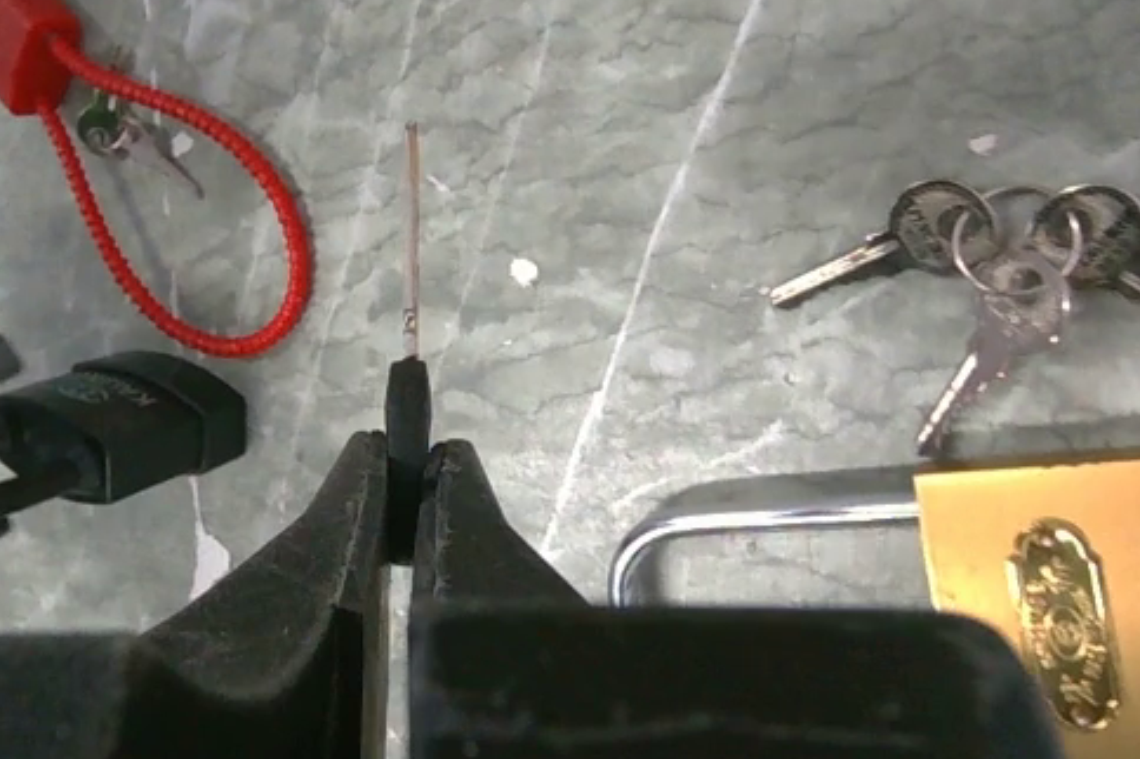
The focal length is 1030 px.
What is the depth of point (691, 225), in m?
0.214
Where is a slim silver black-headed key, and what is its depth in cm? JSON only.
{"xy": [910, 246], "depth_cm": 18.9}
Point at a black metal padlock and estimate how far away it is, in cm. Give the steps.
Pixel: (133, 423)
Opposite edges: (44, 383), (83, 500)
Size in pixels = sqrt((83 - 44)^2 + (500 - 383)^2) = 123 px
Real size ≈ 3.2 cm
Depth = focal length * real size / size in pixels = 1030 * 3.2 / 123 = 26.8 cm
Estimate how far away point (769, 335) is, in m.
0.209
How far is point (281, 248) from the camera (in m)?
0.275
